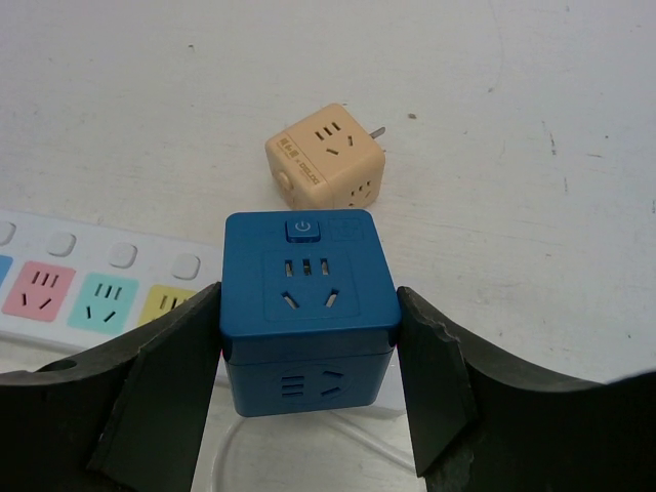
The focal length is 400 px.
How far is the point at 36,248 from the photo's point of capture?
25.0cm

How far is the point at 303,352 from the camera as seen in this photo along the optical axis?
0.427 ft

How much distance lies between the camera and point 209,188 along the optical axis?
30.2 cm

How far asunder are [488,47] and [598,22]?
4.34 inches

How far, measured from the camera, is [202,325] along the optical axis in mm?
120

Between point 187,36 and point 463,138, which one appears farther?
point 187,36

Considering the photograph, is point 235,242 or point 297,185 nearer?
point 235,242

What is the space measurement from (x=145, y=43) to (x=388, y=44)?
0.221 meters

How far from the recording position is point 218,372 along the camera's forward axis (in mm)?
234

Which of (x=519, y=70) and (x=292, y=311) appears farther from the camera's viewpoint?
(x=519, y=70)

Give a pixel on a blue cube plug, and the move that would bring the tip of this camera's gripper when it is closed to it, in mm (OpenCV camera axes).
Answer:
(308,298), offset (0, -1, -19)

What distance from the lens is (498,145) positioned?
0.314 meters

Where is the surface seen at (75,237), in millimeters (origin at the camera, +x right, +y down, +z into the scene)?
(-161, -9, 253)

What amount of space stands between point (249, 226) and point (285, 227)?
0.014 m

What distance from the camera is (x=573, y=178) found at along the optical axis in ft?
0.990

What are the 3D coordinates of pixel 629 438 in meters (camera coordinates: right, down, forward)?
(0.030, 0.019, 0.040)

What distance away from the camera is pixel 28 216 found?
0.850ft

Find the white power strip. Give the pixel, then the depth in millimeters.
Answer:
(92, 292), 239 millimeters

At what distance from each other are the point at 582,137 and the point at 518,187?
75 millimetres
